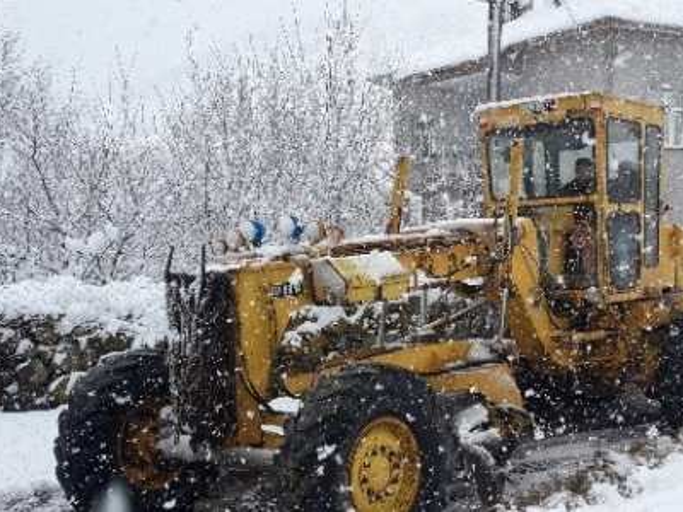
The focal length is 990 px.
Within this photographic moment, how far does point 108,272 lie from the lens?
11.5 meters

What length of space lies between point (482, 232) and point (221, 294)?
228cm

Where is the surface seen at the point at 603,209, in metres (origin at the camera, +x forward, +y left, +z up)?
(7.77, -2.09, 0.38)

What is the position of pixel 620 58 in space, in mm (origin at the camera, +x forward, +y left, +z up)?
(19116, -5487, 3881)

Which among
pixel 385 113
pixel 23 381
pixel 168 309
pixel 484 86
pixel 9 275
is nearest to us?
pixel 168 309

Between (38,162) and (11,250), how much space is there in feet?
4.58

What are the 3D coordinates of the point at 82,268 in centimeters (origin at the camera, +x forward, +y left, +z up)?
(1136, 292, -14)

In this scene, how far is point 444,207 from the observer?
53.0 feet

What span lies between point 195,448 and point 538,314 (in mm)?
3018

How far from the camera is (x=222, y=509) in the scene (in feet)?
20.6

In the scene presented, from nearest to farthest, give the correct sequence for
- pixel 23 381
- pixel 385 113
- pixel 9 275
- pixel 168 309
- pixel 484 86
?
pixel 168 309 → pixel 23 381 → pixel 9 275 → pixel 385 113 → pixel 484 86

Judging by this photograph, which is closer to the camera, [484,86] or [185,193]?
[185,193]

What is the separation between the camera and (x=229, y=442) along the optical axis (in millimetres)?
5680

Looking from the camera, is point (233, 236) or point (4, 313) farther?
point (4, 313)

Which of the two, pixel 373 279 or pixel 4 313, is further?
pixel 4 313

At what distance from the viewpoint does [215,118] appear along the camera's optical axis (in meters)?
13.6

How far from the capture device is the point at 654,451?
7200mm

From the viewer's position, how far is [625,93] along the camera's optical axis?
19.3 meters

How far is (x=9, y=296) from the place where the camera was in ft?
27.5

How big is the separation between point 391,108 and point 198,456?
32.4ft

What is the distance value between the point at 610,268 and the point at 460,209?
7.99m

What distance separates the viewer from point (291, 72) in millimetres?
14836

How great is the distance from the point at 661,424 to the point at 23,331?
545cm
